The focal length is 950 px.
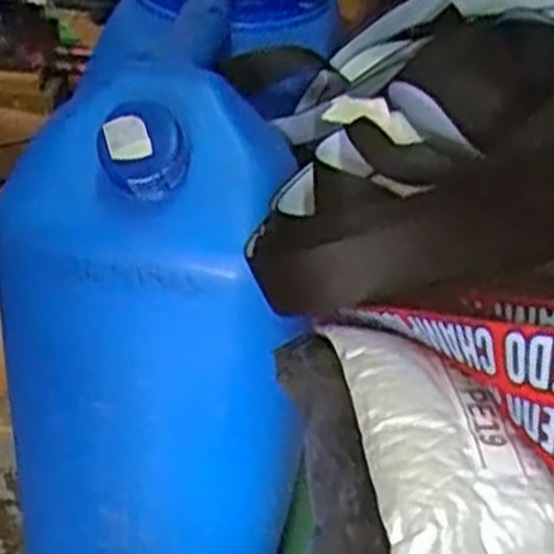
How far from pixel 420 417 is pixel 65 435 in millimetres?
285

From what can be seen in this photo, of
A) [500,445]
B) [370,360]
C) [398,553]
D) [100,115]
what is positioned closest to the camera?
[398,553]

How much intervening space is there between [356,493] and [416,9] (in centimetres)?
33.3

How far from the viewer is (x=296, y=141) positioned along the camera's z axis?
51.3 centimetres

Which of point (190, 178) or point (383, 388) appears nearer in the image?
point (383, 388)

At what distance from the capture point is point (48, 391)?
53.0 centimetres

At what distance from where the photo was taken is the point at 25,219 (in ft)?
1.517

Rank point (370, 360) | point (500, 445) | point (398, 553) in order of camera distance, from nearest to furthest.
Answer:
point (398, 553) → point (500, 445) → point (370, 360)

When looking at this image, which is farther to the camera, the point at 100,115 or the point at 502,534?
the point at 100,115

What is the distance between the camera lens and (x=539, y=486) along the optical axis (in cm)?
30.4

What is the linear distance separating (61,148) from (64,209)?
0.032 metres

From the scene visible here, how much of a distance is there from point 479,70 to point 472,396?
0.687 ft

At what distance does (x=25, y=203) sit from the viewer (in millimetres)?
460

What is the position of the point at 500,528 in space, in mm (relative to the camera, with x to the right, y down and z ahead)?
(68, 76, 292)

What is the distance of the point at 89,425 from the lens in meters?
0.538

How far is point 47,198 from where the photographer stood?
451 mm

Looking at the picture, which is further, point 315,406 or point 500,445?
point 315,406

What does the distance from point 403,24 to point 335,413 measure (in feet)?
0.955

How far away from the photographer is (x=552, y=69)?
1.579 feet

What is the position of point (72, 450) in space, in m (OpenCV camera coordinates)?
(-0.121, 0.103, 0.552)

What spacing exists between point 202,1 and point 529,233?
22.4 cm

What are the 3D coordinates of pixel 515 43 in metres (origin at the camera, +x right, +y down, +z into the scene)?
(0.118, -0.116, 0.498)

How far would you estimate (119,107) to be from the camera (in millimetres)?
426
